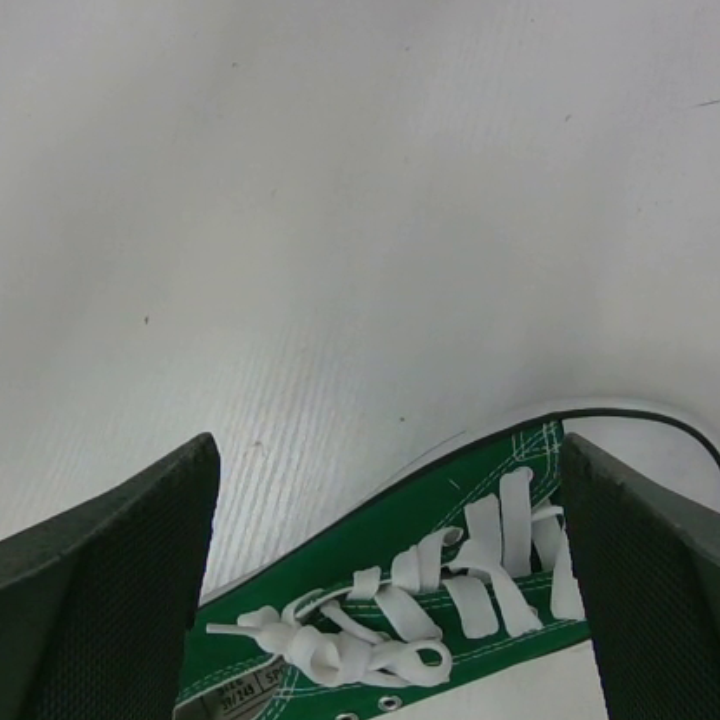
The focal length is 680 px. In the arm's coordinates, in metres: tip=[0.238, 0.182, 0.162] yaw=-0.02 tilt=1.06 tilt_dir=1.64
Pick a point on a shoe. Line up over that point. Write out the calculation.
Shoe: at (375, 618)
Spot straight below the gripper: (437, 465)
Error right in the image ≈ -0.018 m
Error up in the image ≈ -0.051 m
Image right, in the arm's axes = (cos(yaw), sin(yaw)) = (cos(-0.02), sin(-0.02)) = (1.000, -0.020)
Image up, in the arm's axes = (-sin(yaw), cos(yaw)) = (0.020, 1.000)
Move = error right · image right + error up · image up = -0.018 · (1.000, -0.020) + (-0.051) · (0.020, 1.000) = (-0.019, -0.051) m
Goal = tip + move = (0.238, 0.182) + (-0.019, -0.051) = (0.219, 0.131) m
Length of the move = √((-0.019)² + (-0.051)²) = 0.054 m
Lined up before moving (within 0.02 m)? 0.054 ≥ 0.02, so no
